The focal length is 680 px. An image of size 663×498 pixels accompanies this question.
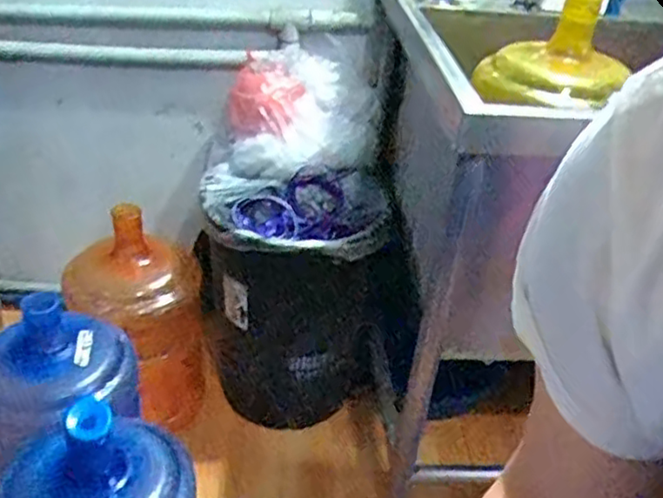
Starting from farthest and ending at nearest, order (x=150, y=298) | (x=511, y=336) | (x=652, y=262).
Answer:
(x=150, y=298) > (x=511, y=336) > (x=652, y=262)

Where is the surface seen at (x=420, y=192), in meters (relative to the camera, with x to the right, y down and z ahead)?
(0.163, -0.103, 1.236)

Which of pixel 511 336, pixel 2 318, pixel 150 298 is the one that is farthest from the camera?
pixel 2 318

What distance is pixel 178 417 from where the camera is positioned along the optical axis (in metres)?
1.348

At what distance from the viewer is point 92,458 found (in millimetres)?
862

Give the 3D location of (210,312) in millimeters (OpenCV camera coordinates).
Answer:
(-225, 119, 1262)

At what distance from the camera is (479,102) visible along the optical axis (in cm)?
78.0

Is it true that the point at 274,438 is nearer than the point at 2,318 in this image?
Yes

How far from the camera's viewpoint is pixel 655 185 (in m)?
0.244

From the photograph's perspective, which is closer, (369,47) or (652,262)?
(652,262)

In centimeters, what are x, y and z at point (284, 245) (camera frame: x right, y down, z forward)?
(-8.1, -0.7, 117.6)

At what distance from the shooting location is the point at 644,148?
0.247 m

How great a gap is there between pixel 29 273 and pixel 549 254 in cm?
177.6

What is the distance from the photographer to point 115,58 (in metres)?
1.346

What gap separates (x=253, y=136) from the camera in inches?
51.50

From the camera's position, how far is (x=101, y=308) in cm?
118.9

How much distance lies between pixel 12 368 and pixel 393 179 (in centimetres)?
72.7

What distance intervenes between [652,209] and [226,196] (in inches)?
42.79

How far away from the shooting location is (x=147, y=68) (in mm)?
1375

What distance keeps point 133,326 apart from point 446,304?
59.8cm

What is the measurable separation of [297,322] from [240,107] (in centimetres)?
42.4

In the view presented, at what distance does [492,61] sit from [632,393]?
0.878 metres

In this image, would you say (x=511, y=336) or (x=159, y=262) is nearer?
(x=511, y=336)
